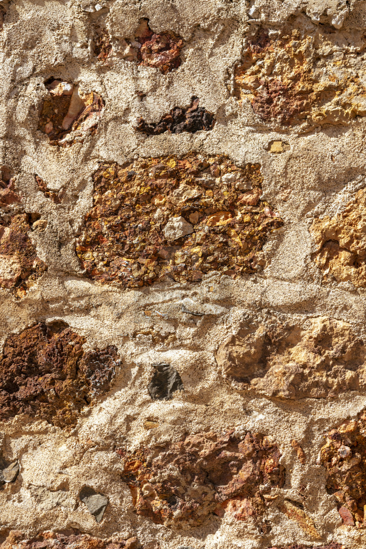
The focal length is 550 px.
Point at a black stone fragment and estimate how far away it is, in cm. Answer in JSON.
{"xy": [180, 120], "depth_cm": 81.8}
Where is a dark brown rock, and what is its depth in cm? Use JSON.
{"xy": [204, 478], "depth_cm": 80.4}
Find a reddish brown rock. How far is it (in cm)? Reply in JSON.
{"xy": [175, 220], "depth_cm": 82.2}
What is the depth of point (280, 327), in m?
0.799
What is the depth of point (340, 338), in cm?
78.5
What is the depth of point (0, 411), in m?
0.862
